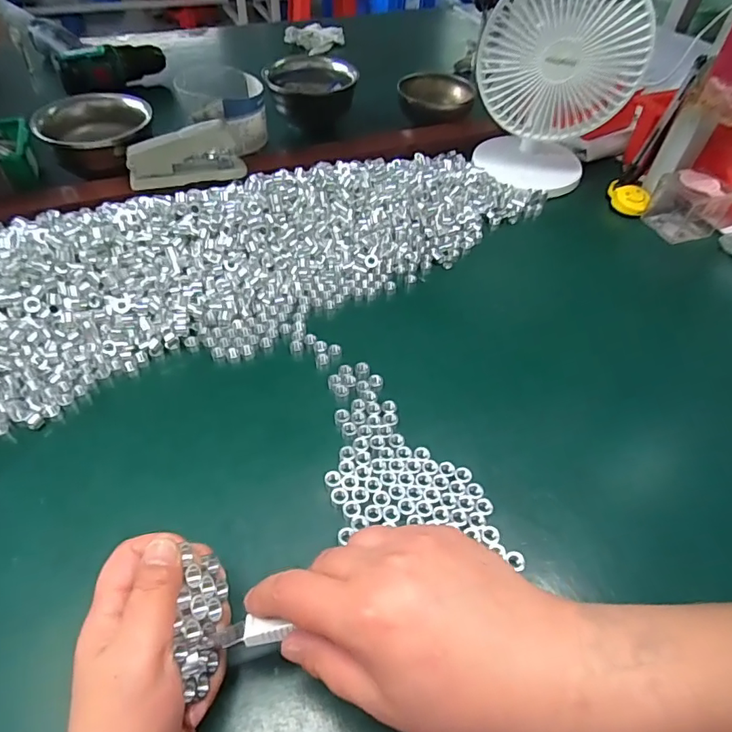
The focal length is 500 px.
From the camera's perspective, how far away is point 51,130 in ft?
1.916

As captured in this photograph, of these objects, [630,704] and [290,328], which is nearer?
[630,704]

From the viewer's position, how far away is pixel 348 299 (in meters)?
0.486

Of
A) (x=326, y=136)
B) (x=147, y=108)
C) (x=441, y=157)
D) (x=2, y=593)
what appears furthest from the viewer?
(x=326, y=136)

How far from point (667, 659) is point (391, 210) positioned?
472 mm

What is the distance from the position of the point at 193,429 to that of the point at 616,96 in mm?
556

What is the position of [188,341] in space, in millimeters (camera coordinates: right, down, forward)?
(-156, -21, 433)

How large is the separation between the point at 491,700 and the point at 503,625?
0.025 meters

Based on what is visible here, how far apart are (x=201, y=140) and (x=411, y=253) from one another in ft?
0.875

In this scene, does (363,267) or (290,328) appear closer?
(290,328)

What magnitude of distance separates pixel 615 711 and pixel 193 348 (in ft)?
1.249

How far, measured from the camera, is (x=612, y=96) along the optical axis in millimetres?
554

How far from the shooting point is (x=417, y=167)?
0.602m

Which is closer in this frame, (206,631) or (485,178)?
(206,631)

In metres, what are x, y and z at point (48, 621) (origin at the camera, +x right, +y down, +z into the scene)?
(-0.187, 0.150, 0.285)

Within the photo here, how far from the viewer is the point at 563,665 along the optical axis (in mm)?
181

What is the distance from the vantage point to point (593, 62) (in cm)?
53.3

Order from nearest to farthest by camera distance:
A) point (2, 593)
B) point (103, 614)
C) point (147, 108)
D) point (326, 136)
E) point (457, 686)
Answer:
point (457, 686) < point (103, 614) < point (2, 593) < point (147, 108) < point (326, 136)

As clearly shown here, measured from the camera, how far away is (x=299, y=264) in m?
0.493

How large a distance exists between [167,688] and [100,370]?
277 millimetres

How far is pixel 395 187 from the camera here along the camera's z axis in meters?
0.569

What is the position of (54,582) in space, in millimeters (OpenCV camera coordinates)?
(-192, 133, 298)

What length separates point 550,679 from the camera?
7.05 inches
